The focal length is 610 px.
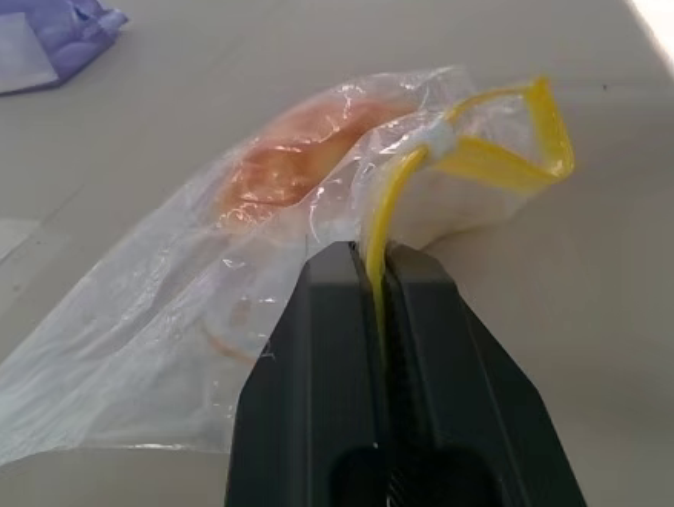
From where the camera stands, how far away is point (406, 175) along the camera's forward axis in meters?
0.10

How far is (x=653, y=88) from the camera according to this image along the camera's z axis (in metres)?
0.25

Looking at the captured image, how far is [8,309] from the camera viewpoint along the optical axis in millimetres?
233

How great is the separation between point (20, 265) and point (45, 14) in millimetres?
240

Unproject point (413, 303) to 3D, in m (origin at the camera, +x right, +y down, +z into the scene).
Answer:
(0.009, 0.006, 0.075)

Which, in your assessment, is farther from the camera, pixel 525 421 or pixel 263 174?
pixel 263 174

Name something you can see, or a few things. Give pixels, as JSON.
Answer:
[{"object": "clear plastic bag", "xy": [200, 332]}]

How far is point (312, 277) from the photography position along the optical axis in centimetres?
8.0

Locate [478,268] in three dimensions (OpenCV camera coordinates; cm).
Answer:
(4.1, 0.4, 17.9)

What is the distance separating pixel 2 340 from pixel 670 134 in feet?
0.84

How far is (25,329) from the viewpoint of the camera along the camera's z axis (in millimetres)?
219

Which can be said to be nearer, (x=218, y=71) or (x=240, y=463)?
(x=240, y=463)

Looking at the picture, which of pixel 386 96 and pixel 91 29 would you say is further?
pixel 91 29

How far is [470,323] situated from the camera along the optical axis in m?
0.07

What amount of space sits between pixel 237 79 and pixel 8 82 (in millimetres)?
196

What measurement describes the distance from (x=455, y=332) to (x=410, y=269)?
0.51 inches

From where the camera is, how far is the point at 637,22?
1.010ft

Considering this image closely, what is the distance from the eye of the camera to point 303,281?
7.9 cm
